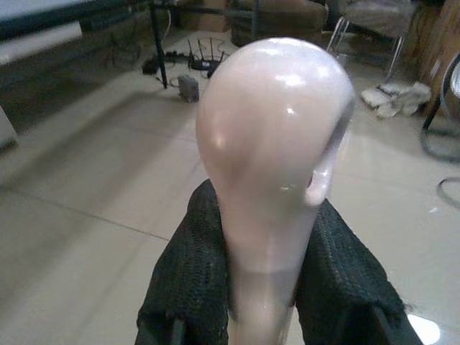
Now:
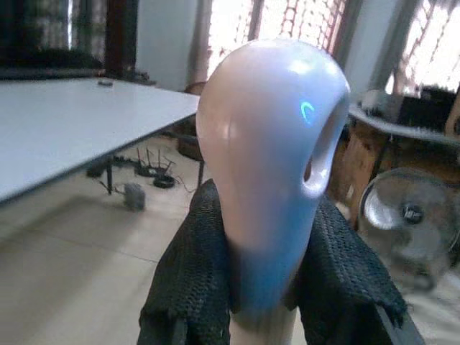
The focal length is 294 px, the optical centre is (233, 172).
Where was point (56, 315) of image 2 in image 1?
[126, 187]
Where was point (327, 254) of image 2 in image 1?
on the gripper
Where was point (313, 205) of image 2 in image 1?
on the gripper
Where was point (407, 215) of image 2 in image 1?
out of view
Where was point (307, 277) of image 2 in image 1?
on the gripper
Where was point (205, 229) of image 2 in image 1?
on the gripper
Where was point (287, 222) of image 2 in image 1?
on the gripper
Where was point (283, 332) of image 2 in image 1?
on the gripper
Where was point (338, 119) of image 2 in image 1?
on the gripper
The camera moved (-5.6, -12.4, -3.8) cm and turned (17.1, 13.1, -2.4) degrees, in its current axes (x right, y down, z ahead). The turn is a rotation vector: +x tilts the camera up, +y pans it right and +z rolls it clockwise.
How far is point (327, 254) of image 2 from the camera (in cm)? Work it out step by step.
Same point in image 1: it moves with the camera, so can't triangulate
Depth: about 6.5 cm
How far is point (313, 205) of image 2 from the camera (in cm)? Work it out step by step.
Same point in image 1: it moves with the camera, so can't triangulate
Depth: about 6.0 cm
